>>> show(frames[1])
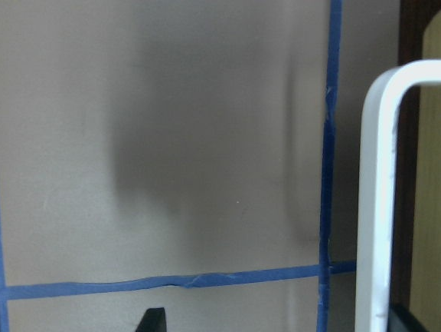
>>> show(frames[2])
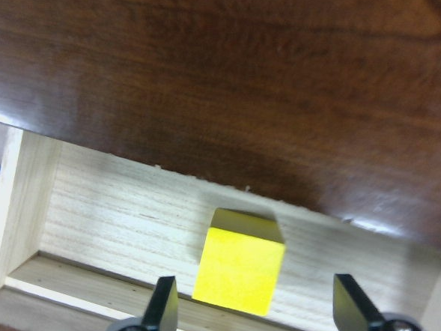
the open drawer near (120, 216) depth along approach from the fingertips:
108 millimetres
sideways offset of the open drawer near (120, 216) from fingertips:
94 millimetres to the left
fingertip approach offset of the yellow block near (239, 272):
57 millimetres
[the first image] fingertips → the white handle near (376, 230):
60 millimetres
